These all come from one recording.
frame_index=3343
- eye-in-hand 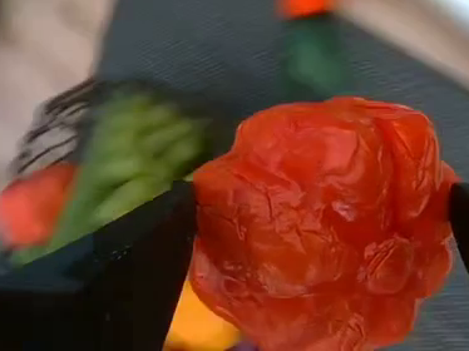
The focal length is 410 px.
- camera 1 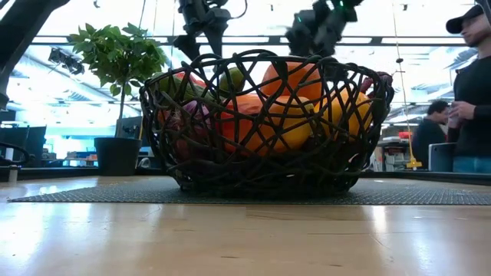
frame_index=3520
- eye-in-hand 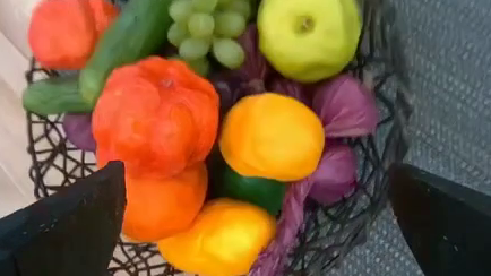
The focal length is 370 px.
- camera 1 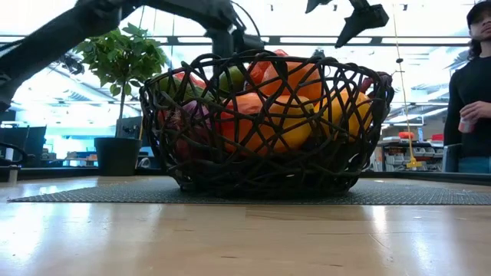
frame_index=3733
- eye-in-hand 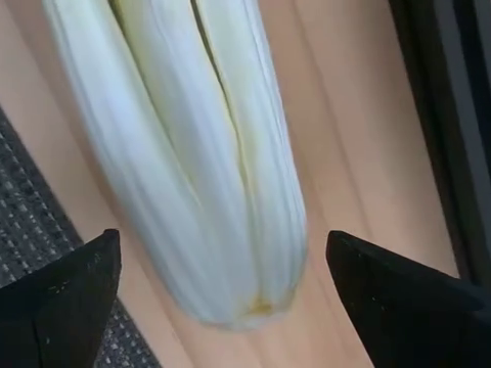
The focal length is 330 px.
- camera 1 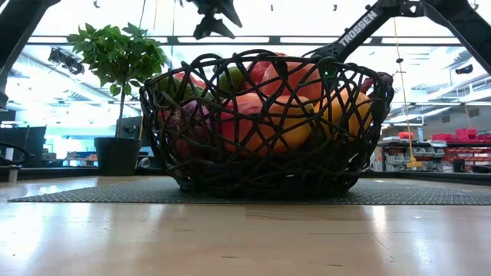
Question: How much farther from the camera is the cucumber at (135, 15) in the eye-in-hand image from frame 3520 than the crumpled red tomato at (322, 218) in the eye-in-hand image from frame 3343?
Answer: 16.9 centimetres

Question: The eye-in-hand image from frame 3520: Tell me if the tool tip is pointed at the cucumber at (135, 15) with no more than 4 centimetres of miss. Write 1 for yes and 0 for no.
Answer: 0

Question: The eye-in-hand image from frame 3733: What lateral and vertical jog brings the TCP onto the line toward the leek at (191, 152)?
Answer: left 1.2 centimetres; up 3.1 centimetres

